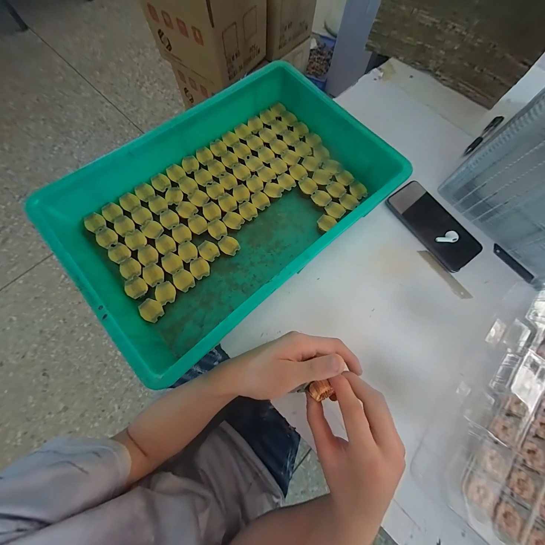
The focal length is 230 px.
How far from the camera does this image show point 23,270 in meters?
1.126

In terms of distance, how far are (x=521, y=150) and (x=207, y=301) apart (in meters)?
0.457

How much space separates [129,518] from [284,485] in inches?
10.16

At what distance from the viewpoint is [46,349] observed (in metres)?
1.019

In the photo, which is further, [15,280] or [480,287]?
[15,280]

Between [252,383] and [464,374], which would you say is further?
[464,374]

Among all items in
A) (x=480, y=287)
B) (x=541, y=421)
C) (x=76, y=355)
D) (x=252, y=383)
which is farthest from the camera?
(x=76, y=355)

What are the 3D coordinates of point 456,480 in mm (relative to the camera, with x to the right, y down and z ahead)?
(215, 243, 268)

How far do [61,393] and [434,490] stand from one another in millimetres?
1297

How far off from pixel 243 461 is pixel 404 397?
0.276 m

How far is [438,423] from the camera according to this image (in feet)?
0.986

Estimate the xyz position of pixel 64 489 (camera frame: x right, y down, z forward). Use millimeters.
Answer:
(-195, 203, 215)

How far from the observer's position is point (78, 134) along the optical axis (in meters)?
1.313

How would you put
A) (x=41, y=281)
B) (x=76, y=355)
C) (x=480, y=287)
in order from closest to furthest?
1. (x=480, y=287)
2. (x=76, y=355)
3. (x=41, y=281)

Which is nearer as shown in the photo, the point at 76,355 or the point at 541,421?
the point at 541,421

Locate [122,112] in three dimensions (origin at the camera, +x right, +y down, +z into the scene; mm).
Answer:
(-888, -945, 1356)

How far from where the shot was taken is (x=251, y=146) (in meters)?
0.386

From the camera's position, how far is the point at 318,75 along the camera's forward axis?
1.465m

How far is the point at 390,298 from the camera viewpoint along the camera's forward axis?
350 millimetres

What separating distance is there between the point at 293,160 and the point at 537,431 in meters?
0.490

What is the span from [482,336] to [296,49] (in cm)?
124.6

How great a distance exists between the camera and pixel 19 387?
0.956 metres

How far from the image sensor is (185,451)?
35.2 cm
